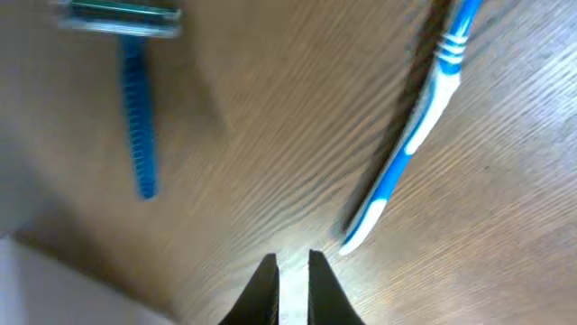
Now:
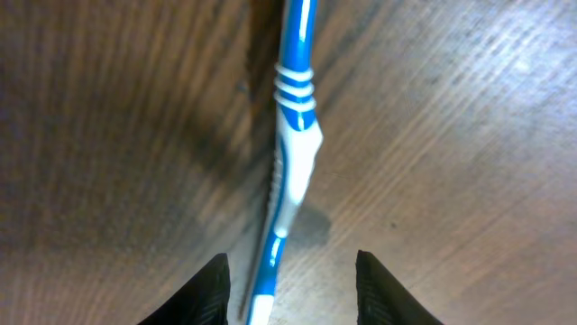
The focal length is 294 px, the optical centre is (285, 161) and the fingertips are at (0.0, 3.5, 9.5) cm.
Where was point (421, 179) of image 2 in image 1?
[518, 131]
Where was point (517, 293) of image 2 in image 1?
out of view
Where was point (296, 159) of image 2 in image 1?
[438, 96]
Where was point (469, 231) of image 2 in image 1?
[550, 184]
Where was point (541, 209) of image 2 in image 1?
out of view
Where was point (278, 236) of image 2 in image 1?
[406, 154]
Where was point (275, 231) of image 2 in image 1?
[405, 149]
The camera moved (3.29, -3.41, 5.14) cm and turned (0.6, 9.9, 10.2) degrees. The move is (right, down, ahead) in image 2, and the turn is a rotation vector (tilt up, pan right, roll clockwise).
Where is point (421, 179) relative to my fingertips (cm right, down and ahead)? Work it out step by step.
Match in image 1: (518, 131)
Lens distortion: small
Without the rotation = (518, 131) rotated by (-0.6, -9.9, -10.2) degrees = (437, 105)
Disparity in y = 105 - 179 = -74 px
Pixels from centre = 105 - 161 = -56 px
Depth = (focal length * move down - pixels from centre * move ahead) / disparity = (294 * (-3.41) - (-56) * 5.14) / (-74) = (-1002.54 - (-287.84)) / (-74) = -714.7 / (-74) = 9.7 cm
Right of the camera = (x - centre x) * depth / focal length = (421 - 285) * 9.7 / 294 = 4.5 cm
Down from the camera = (y - centre y) * depth / focal length = (179 - 161) * 9.7 / 294 = 0.6 cm
From the fingertips = (right, down, depth) - fingertips = (4.5, 0.6, 9.7) - (0.0, 3.5, 9.5) = (4.5, -2.9, 0.2) cm
Between the fingers? no
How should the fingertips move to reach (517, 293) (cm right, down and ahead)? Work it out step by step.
Match in image 1: out of view, so can't triangulate
Depth ≈ 13.1 cm
Right of the camera ≈ 10.5 cm
Down from the camera ≈ 6.0 cm
From the fingertips = (right, down, depth) - fingertips = (10.5, 6.0, 13.1) - (0.0, 3.5, 9.5) = (10.5, 2.5, 3.6) cm
Between the fingers? no
